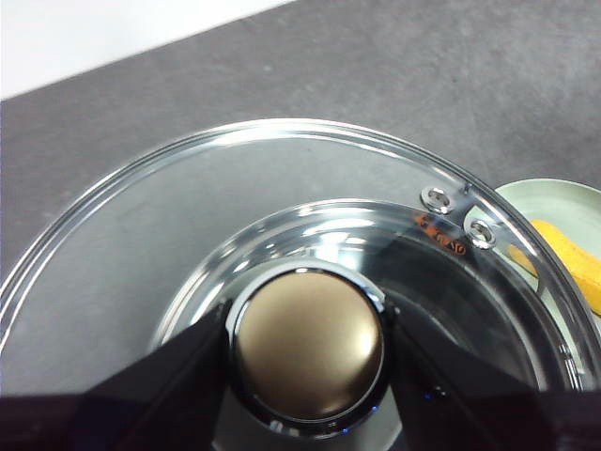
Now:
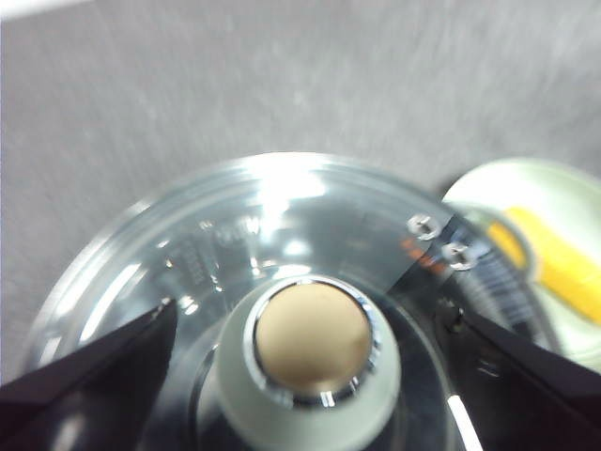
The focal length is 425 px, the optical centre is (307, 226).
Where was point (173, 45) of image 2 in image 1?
[220, 91]
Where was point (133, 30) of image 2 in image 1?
[185, 79]
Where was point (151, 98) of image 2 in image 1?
hidden
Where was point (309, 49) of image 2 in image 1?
[339, 85]
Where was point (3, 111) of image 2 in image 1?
[81, 158]
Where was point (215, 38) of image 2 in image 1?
[256, 82]
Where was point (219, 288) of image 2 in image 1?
hidden
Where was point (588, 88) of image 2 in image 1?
out of view
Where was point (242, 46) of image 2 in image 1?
[280, 87]
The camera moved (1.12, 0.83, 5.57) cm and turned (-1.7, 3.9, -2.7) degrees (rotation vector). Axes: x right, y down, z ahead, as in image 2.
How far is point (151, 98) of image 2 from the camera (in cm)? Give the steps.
Match in image 1: hidden, so can't triangulate
Depth: about 46.6 cm
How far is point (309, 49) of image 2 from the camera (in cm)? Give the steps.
Match in image 1: (339, 85)
Lens distortion: small
With the camera's turn undone = (339, 85) rotated by (1.7, -3.9, 2.7) degrees = (317, 72)
Parallax in y = 72 - 49 = 23 px
Pixels from centre = 72 - 226 = -154 px
Depth = (focal length * move down - pixels from centre * move ahead) / parallax = (425 * 0.83 - (-154) * 5.57) / 23 = (352.75 - (-857.78)) / 23 = 1210.53 / 23 = 52.6 cm
